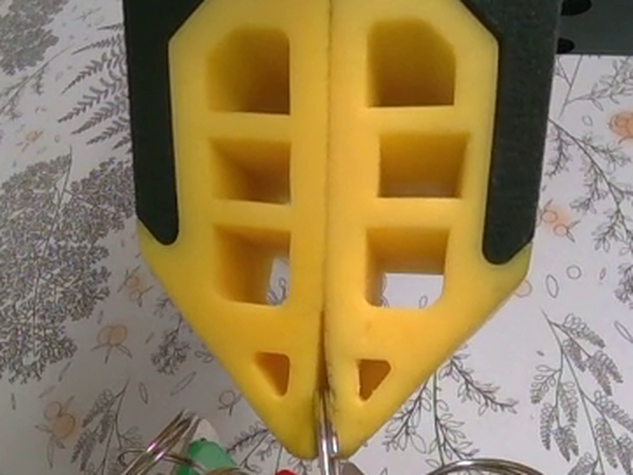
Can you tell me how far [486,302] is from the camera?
8.4 centimetres

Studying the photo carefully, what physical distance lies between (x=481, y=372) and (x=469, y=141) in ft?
0.666

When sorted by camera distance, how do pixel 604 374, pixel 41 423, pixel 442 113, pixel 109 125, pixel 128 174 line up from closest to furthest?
pixel 442 113
pixel 604 374
pixel 41 423
pixel 128 174
pixel 109 125

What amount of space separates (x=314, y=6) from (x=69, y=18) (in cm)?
49.8

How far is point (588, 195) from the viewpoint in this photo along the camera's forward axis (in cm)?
30.8

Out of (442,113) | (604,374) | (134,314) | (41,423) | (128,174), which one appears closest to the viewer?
(442,113)

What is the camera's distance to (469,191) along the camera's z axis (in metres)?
0.082

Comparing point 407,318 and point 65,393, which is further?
point 65,393

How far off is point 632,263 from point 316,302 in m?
0.234

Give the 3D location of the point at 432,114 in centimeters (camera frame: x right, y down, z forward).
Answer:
(1.4, -1.4, 8.1)

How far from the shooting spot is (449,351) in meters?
0.087

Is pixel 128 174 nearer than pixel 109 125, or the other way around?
pixel 128 174

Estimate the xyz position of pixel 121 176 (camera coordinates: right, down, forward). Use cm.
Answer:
(-11.2, -3.5, 39.5)

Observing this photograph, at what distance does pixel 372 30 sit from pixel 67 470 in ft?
0.861

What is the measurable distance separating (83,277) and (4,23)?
296 mm

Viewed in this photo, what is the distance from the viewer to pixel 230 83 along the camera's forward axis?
92 mm

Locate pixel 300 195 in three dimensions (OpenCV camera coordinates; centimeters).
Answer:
(-0.2, -0.5, 8.5)

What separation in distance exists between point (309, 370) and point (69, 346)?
26.8 centimetres

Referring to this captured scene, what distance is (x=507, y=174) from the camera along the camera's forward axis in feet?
0.266

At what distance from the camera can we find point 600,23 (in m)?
0.123

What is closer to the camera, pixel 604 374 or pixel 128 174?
pixel 604 374

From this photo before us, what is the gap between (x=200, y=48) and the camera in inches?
3.40

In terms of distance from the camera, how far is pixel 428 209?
0.273ft
